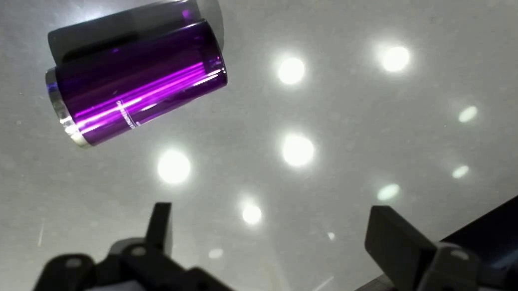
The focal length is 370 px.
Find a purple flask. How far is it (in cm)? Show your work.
Location: (134, 84)
Endpoints: (57, 113), (217, 45)
Apparent size = sqrt((217 - 57)**2 + (113 - 45)**2) = 174 px
Actual size ~ 15.6 cm
Distance from the camera = focal length * actual size / apparent size = 370 * 15.6 / 174 = 33.2 cm
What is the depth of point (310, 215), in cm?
63.9
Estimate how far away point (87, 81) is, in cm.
32.5
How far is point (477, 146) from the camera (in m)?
0.596
